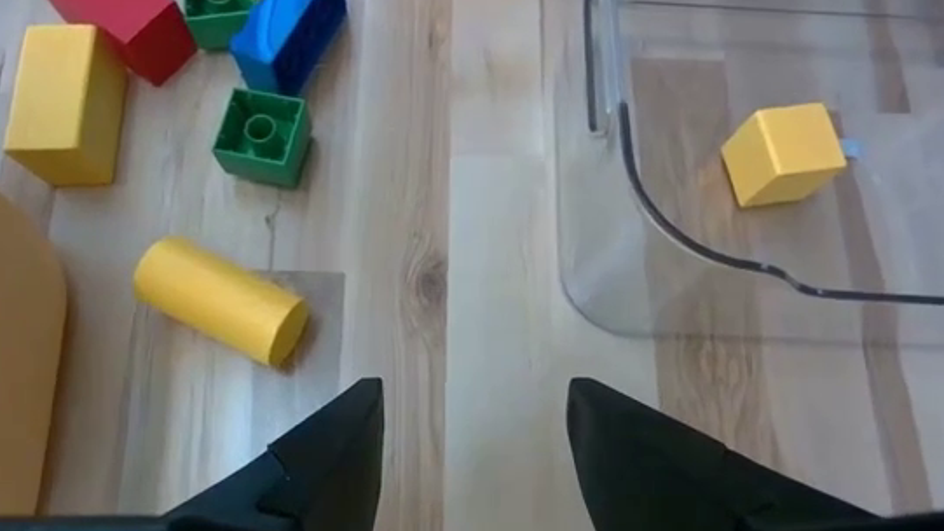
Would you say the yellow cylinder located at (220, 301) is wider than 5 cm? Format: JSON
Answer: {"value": false}
